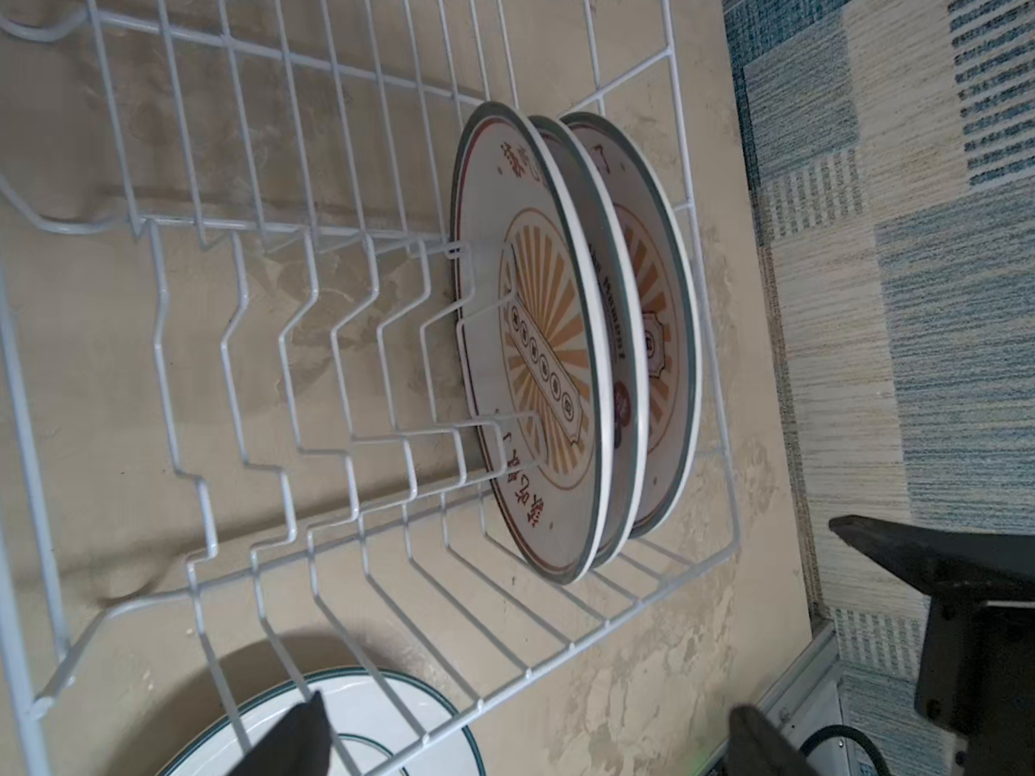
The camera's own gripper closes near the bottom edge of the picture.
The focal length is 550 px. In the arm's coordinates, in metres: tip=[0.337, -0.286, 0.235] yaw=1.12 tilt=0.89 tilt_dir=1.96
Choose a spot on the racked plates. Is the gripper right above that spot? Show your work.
Racked plates: at (537, 333)
Spot straight below the gripper: (226, 597)
Error right in the picture ≈ 0.103 m
Error up in the picture ≈ 0.115 m
Picture right, in the arm's axes = (cos(yaw), sin(yaw)) = (cos(1.12), sin(1.12)) = (0.436, 0.900)
Picture up, in the arm's axes = (-sin(yaw), cos(yaw)) = (-0.900, 0.436)
Move = error right × picture right + error up × picture up = 0.103 × (0.436, 0.900) + 0.115 × (-0.900, 0.436) = (-0.059, 0.143) m
New position = tip + move = (0.337, -0.286) + (-0.059, 0.143) = (0.278, -0.143) m
Length of the move = √((-0.059)² + 0.143²) = 0.155 m
Lined up (within 0.02 m)? 0.155 ≥ 0.02, so no
